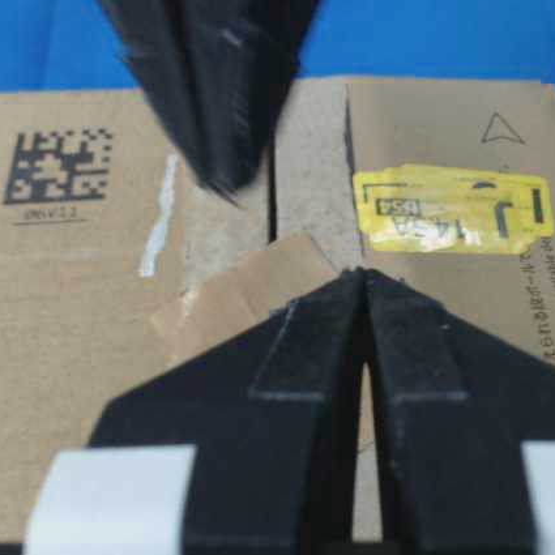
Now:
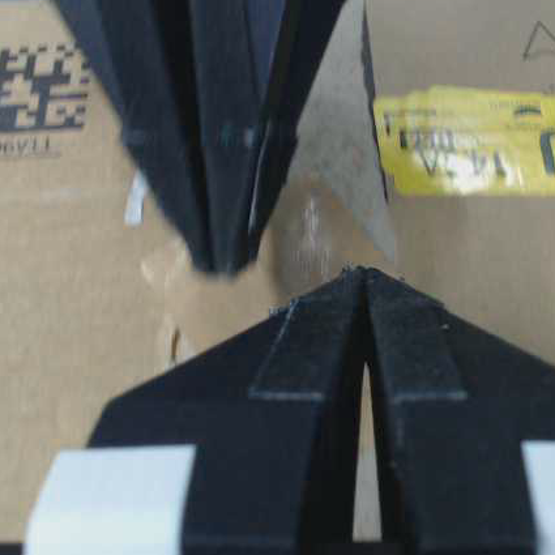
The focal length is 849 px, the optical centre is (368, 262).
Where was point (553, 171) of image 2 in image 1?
[505, 235]
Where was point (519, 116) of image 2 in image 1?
[477, 189]
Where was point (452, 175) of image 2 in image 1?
[419, 237]
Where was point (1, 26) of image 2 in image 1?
[36, 113]
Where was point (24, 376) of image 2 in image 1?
[52, 402]
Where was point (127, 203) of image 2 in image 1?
[142, 260]
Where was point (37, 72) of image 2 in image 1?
[65, 152]
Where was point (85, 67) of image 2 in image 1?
[106, 149]
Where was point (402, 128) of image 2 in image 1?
[378, 197]
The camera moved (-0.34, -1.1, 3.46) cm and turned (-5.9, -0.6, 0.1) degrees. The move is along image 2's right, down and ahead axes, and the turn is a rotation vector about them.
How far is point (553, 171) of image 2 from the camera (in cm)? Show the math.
Match in image 1: (505, 235)
Lens distortion: small
Corrected for the turn = (505, 235) rotated by (5.9, 0.6, -0.1) degrees = (515, 147)
Parallax in x = 515 - 553 = -38 px
Pixels from centre = 515 - 368 = 147 px
Depth = (focal length * move right - pixels from centre * move ahead) / parallax = (849 * (-0.34) - 147 * 3.46) / (-38) = (-288.66 - 508.62) / (-38) = -797.28 / (-38) = 21.0 cm
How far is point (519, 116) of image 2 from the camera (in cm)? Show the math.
Match in image 1: (477, 189)
Lens distortion: small
Corrected for the turn = (477, 189) rotated by (5.9, 0.6, -0.1) degrees = (487, 99)
Parallax in x = 487 - 519 = -32 px
Pixels from centre = 487 - 368 = 119 px
Depth = (focal length * move right - pixels from centre * move ahead) / parallax = (849 * (-0.34) - 119 * 3.46) / (-32) = (-288.66 - 411.74) / (-32) = -700.4 / (-32) = 21.9 cm
